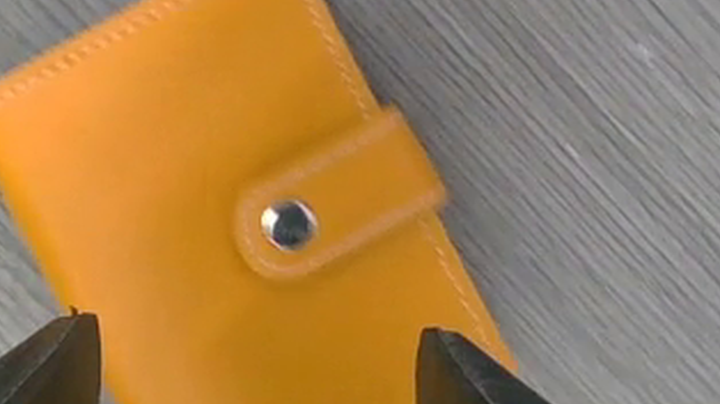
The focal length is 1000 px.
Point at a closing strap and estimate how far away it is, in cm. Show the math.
Location: (358, 187)
Edge pixels: (244, 253), (423, 151)
Apparent span = √((423 - 244)² + (253 - 151)²) = 206 px
Physical span ≈ 4.0 cm
Distance from the camera = focal length × physical span / apparent span = 1000 × 4.0 / 206 = 19.4 cm
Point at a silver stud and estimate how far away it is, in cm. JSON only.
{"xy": [292, 219], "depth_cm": 19.2}
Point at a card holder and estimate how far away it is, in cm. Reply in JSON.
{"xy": [223, 196], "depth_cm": 19.5}
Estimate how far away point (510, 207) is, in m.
0.214
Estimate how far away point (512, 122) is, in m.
0.213
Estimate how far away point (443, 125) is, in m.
0.213
